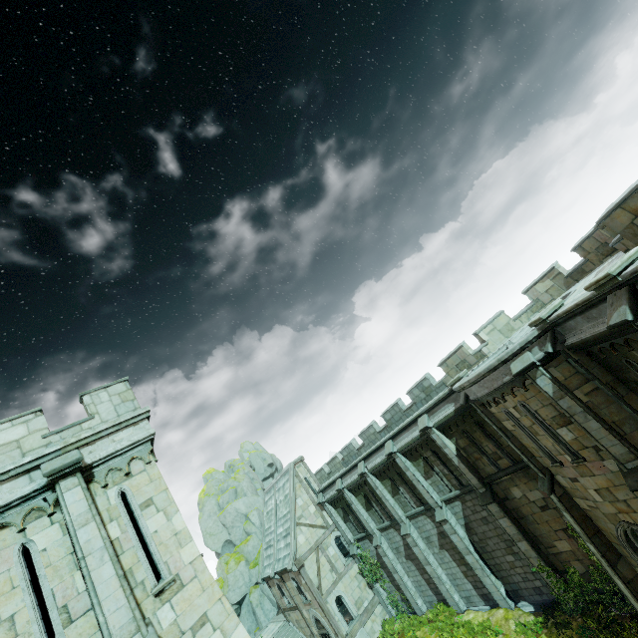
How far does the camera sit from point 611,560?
11719 mm

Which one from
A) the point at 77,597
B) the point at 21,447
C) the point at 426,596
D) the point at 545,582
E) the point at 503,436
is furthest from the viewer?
the point at 426,596

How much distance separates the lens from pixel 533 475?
1493 cm

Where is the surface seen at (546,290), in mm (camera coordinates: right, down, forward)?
(12898, -1609, 18062)

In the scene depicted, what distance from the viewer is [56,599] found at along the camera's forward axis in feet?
21.6

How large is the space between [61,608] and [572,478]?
15.5 metres

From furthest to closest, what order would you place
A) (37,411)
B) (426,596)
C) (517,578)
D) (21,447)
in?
(426,596), (517,578), (37,411), (21,447)

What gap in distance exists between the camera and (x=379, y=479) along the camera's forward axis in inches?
882

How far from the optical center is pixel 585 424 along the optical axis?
10.3m

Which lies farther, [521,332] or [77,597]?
[521,332]

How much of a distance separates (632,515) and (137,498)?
49.7ft

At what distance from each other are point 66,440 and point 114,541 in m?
2.76

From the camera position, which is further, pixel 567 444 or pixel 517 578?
pixel 517 578

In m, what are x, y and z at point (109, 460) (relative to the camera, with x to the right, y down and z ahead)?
(-5.54, 3.72, 8.42)

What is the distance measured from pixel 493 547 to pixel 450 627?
5.60 meters

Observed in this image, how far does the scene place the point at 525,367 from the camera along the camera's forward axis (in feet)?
35.2

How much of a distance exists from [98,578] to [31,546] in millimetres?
1658

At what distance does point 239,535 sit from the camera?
38031 millimetres

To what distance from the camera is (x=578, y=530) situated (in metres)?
12.5

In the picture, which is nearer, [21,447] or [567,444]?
[21,447]

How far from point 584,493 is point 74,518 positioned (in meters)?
16.0

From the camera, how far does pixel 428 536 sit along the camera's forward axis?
20.3 meters

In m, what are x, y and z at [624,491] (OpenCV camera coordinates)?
(9.89, 5.60, 10.33)
